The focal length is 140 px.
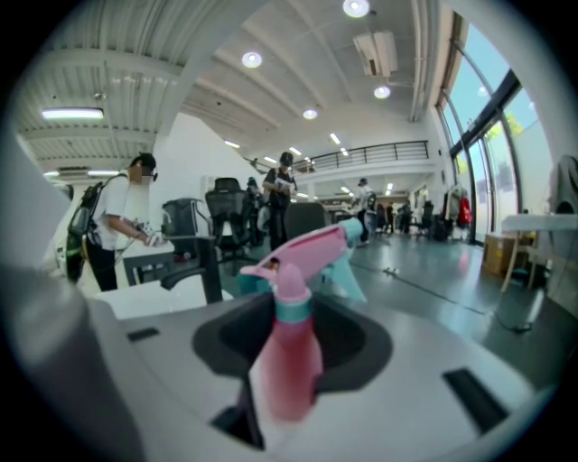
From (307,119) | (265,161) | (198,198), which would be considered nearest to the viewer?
(198,198)

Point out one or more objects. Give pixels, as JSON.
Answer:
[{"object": "pink spray bottle", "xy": [284, 380]}]

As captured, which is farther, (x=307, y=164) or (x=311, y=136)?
(x=307, y=164)

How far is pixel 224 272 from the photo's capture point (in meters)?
1.551

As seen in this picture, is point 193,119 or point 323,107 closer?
point 193,119

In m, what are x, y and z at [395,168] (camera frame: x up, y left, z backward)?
(2.356, -4.091, -4.444)

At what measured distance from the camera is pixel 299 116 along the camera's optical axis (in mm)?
6133

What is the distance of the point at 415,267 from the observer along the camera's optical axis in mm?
1461

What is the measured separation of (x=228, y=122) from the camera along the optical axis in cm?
577.8

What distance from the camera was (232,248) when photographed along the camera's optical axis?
163.8cm

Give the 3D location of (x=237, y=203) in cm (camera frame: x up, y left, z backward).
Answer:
(27.2, 64.4, -150.0)

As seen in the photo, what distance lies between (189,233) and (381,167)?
6609 mm

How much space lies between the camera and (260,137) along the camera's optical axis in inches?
306.03

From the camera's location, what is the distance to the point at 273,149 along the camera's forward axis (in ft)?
25.194

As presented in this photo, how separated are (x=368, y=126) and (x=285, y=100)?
3895 mm

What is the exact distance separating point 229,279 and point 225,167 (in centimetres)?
384.1

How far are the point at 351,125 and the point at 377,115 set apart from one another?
1.275 m

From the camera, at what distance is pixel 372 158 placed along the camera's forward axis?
4945mm
